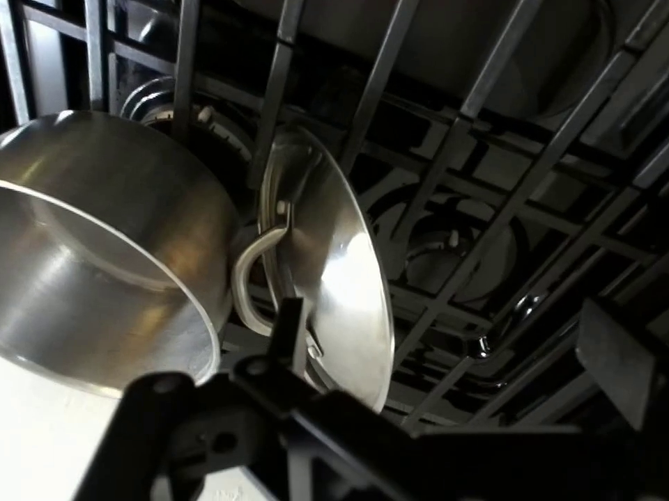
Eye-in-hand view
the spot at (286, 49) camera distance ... 10 in
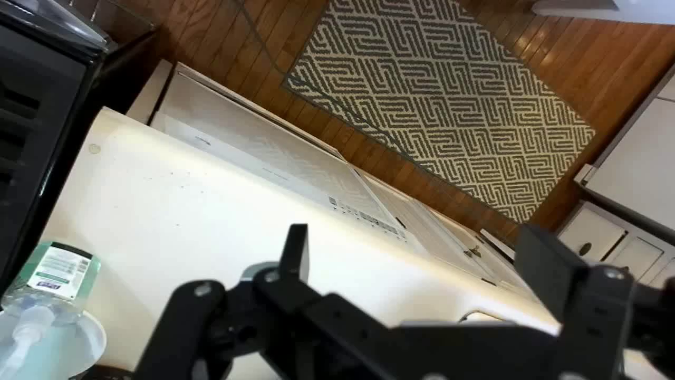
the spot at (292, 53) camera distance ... 52 in
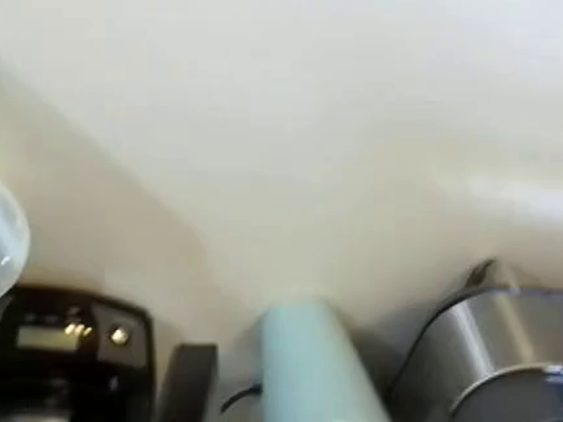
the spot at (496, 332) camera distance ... 24 in
